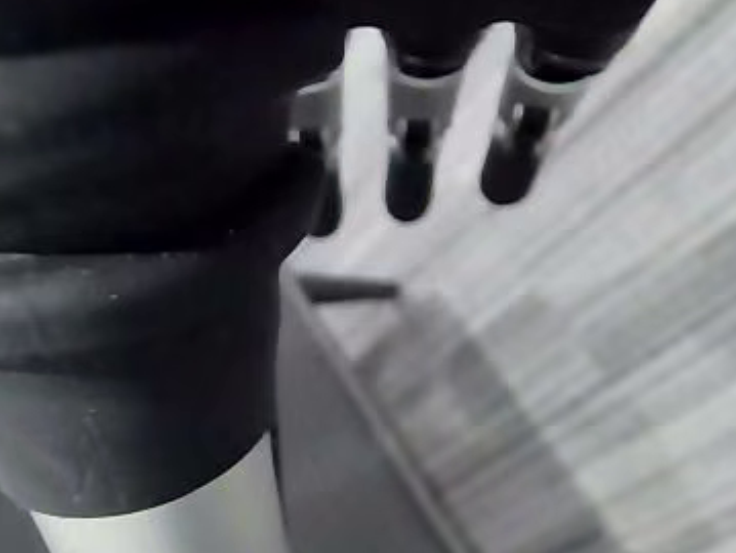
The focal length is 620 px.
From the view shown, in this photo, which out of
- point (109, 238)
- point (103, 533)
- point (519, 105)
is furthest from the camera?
point (519, 105)

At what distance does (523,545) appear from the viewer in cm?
63.2

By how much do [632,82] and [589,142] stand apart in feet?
0.205

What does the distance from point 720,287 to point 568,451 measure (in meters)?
0.205

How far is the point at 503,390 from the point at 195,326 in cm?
61.0

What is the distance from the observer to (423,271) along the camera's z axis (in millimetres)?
684

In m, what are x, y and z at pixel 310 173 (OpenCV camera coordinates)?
(-0.007, -0.012, 0.070)

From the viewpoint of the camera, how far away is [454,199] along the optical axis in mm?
661

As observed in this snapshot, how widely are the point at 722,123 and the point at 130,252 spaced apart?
58.9 centimetres

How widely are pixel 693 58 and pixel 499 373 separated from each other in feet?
1.112

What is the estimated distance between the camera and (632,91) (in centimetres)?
57.2

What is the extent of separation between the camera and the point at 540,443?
622 mm

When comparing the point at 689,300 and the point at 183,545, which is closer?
the point at 183,545

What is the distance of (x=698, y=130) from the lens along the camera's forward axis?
54.3 centimetres

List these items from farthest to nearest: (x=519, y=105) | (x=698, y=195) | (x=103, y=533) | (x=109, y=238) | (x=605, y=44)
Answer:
1. (x=698, y=195)
2. (x=519, y=105)
3. (x=605, y=44)
4. (x=103, y=533)
5. (x=109, y=238)

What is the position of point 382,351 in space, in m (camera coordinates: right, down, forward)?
(0.015, 0.088, 0.724)

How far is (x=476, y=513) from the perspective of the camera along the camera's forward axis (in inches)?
25.95

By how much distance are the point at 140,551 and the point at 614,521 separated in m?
0.601

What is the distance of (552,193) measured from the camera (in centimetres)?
61.1

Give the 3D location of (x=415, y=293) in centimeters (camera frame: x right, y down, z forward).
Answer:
(5.1, 2.0, 69.3)

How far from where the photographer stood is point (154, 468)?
71 mm

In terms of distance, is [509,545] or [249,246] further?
[509,545]

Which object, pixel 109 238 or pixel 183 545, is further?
pixel 183 545
